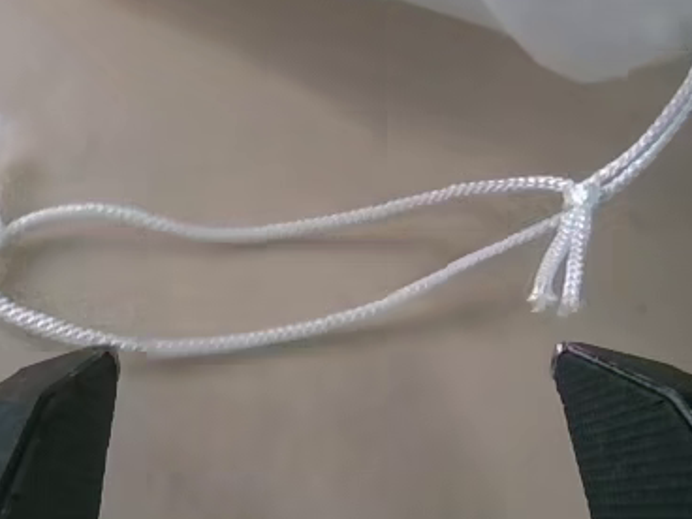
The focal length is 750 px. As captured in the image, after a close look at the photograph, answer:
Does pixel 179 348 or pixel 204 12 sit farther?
pixel 204 12

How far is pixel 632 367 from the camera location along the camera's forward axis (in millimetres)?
90

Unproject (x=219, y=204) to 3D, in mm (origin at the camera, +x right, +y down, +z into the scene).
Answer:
(-28, -12, 161)

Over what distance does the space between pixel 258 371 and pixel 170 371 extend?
1.7 cm

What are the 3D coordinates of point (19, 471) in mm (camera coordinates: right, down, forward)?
(-29, 19, 63)

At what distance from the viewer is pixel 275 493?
0.124 metres

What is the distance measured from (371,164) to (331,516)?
0.274 feet

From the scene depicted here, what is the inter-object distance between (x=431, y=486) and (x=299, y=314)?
0.042 metres

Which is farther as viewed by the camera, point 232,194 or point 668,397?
point 232,194

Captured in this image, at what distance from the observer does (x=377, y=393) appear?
14.1 centimetres

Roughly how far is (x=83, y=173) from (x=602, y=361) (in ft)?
0.378

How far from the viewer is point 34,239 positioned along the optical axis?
0.484 ft

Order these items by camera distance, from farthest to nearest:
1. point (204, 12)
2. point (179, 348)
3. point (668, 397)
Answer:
1. point (204, 12)
2. point (179, 348)
3. point (668, 397)

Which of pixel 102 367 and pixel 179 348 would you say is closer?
pixel 102 367

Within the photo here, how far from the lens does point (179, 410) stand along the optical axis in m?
0.130

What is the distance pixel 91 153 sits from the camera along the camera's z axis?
16.4 centimetres

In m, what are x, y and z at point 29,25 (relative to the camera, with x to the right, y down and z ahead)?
(-0.081, -0.060, 0.187)

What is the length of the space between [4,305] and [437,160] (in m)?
0.101

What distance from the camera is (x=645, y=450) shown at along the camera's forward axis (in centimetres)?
8.2

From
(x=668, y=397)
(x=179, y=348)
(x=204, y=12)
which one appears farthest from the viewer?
(x=204, y=12)

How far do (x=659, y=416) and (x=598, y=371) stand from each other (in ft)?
0.048

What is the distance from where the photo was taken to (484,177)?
17.8 centimetres

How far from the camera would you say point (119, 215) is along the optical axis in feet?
0.506
